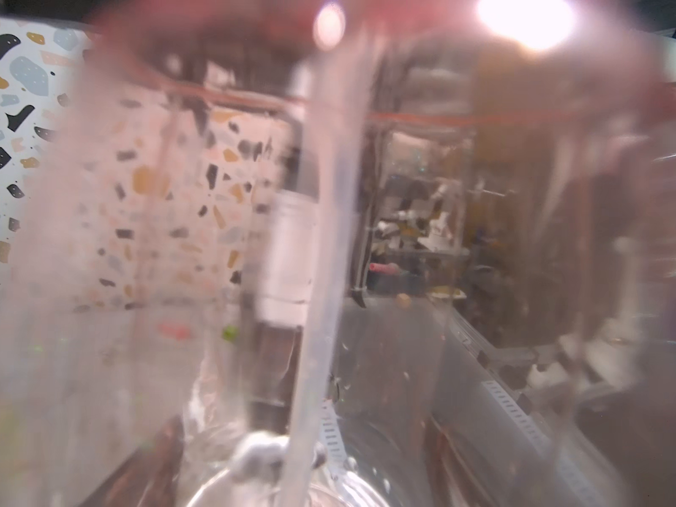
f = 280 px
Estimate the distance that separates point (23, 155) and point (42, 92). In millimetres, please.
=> 124
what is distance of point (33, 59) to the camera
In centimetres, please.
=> 45.3
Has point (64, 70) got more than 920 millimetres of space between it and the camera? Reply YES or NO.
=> NO
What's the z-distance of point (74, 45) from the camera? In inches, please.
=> 18.3
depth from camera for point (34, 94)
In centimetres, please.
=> 46.9
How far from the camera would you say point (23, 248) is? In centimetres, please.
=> 45.3
